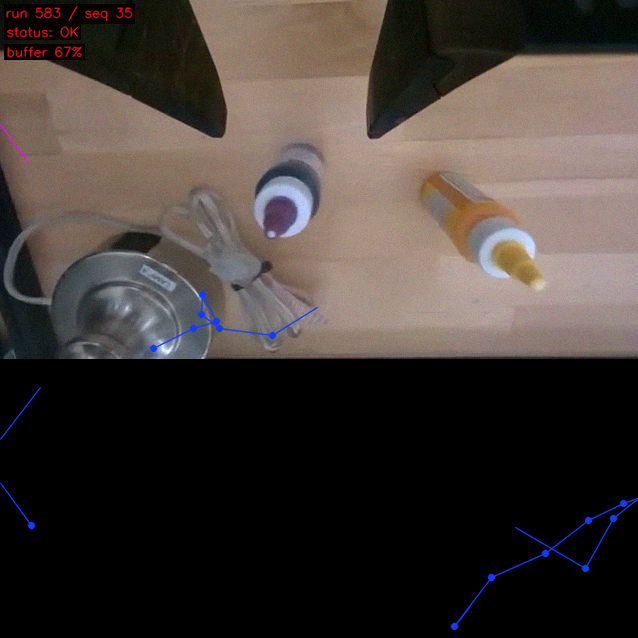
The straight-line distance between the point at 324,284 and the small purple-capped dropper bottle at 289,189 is 13.8 centimetres.
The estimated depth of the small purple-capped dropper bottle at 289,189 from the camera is 15.1 centimetres.
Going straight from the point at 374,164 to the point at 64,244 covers 25.8 centimetres.
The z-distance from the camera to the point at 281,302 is 24.1 centimetres.
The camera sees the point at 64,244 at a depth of 26.0 centimetres.
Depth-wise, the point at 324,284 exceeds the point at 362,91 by 3.5 centimetres.
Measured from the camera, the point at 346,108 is 22.9 centimetres away.
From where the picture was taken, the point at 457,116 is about 22.9 centimetres away.
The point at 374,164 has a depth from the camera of 23.8 centimetres.
